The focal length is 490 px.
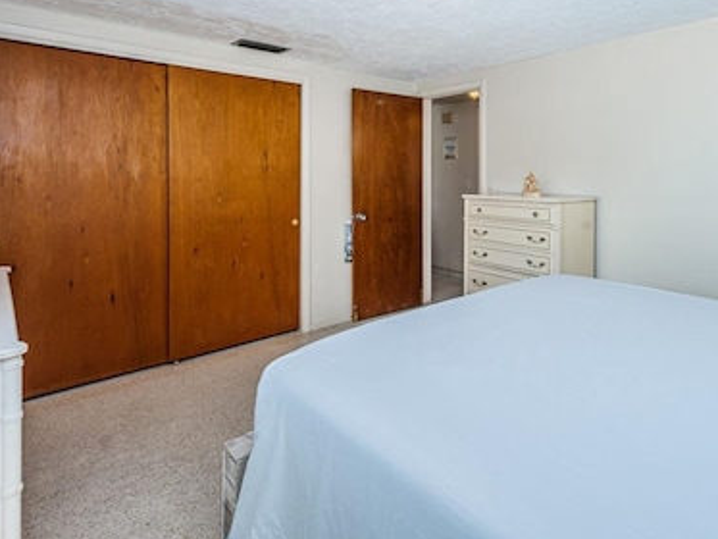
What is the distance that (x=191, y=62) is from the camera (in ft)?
11.1

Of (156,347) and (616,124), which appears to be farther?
(156,347)

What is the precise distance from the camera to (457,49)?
3.19 m

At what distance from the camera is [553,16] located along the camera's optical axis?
244 centimetres

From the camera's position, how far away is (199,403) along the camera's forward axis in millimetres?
3008

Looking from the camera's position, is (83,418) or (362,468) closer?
(362,468)

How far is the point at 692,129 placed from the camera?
2.48 meters

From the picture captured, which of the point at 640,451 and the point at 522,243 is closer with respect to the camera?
the point at 640,451

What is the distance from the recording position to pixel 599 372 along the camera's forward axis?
123 centimetres

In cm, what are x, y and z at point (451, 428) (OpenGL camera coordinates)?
(20, -33, -103)

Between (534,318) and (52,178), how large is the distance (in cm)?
280

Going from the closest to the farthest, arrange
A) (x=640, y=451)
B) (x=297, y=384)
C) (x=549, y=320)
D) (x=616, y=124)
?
(x=640, y=451), (x=297, y=384), (x=549, y=320), (x=616, y=124)

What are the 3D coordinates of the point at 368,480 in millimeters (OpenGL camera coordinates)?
(33, -399, -1002)

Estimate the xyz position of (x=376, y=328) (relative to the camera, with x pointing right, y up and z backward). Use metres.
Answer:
(0.08, -0.19, -1.72)

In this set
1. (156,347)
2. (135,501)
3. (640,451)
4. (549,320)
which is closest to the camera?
(640,451)

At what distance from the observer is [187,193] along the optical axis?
353 cm

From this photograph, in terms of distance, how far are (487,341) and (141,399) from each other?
90.4 inches

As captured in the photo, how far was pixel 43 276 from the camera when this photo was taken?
3.21m

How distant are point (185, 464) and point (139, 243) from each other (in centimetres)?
157

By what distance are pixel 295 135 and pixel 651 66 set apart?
8.41ft

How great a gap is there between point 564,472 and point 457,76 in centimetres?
376

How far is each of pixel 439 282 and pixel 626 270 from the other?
2.86m

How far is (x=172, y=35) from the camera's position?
10.8 ft
